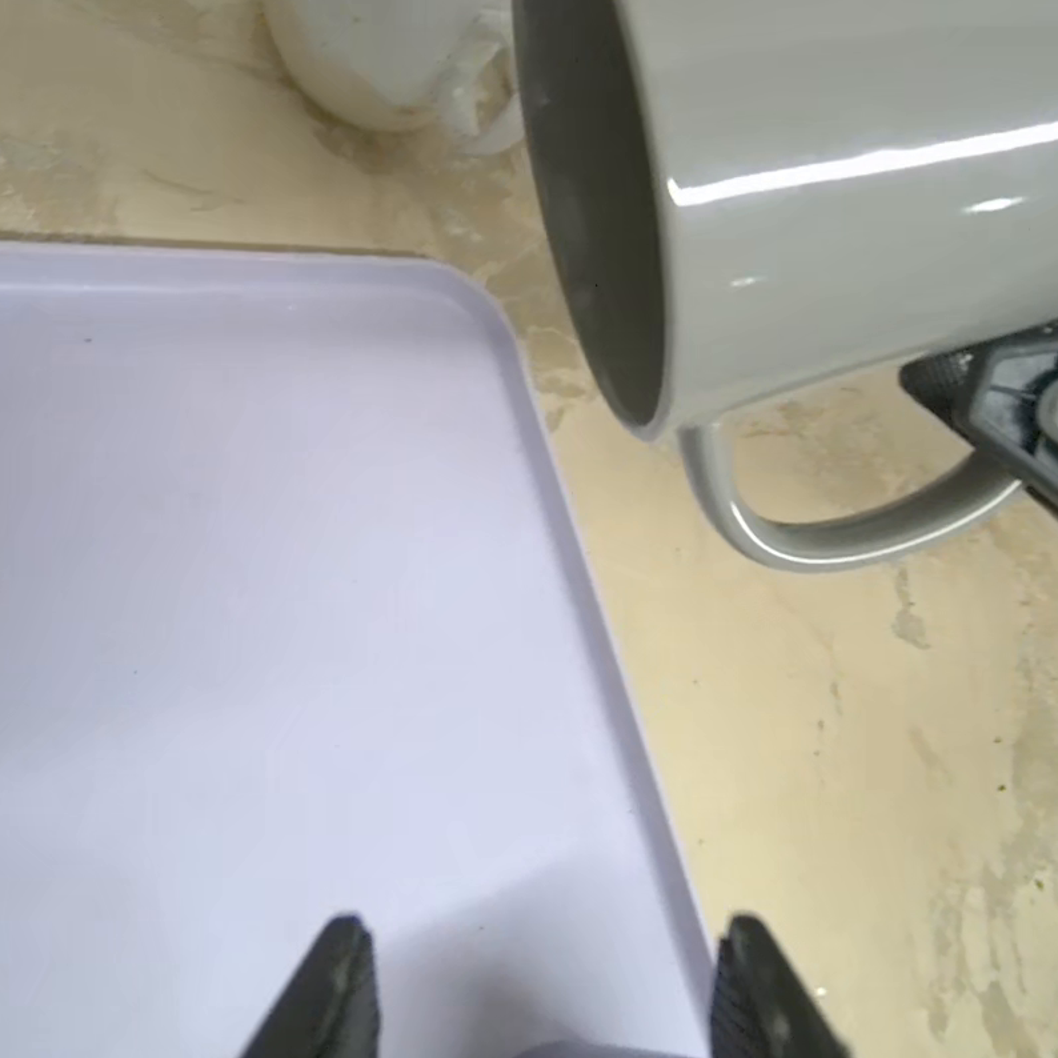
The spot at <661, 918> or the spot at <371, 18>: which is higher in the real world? The one that's higher is the spot at <371, 18>.
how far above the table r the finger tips To bring its tips level with the table, the hand must descend 0.177 m.
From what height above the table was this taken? The camera is 0.264 m above the table.
